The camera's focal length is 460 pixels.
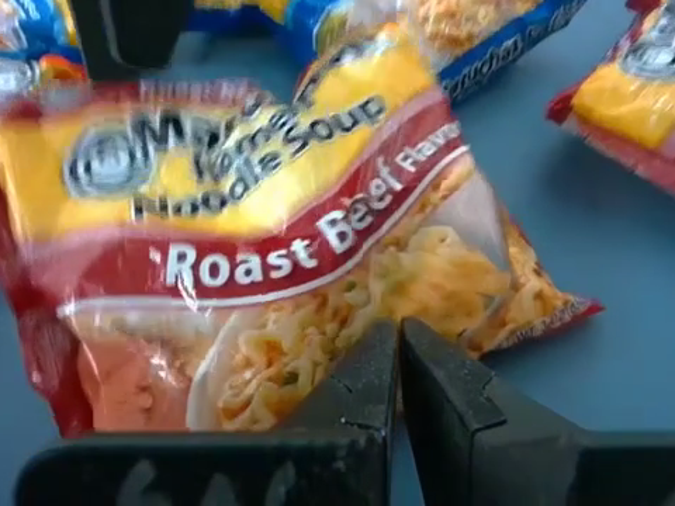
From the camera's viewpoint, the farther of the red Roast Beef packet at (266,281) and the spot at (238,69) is the spot at (238,69).
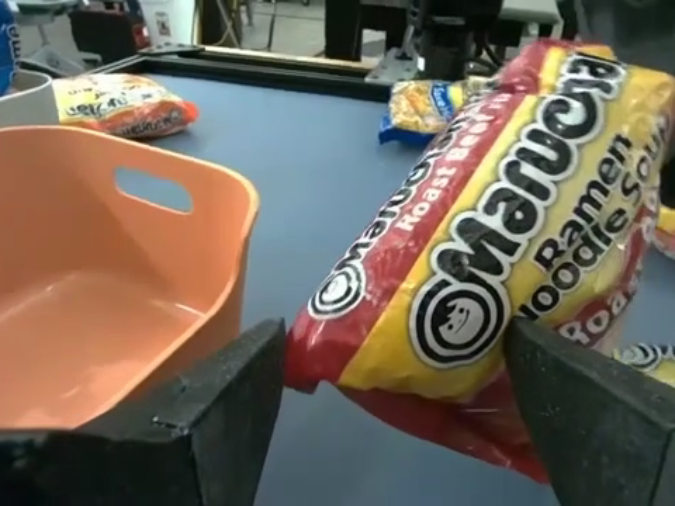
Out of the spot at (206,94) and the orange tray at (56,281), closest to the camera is the orange tray at (56,281).
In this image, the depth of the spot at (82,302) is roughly 0.229 m.
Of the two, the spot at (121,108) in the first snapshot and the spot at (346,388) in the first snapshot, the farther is the spot at (121,108) in the first snapshot.
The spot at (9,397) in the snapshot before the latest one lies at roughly 0.127 m from the camera.
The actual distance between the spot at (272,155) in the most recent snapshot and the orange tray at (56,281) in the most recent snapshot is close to 0.200 m.
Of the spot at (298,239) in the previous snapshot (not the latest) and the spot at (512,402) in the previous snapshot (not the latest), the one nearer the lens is the spot at (512,402) in the previous snapshot (not the latest).
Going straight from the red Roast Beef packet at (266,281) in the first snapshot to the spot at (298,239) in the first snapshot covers 0.011 m.
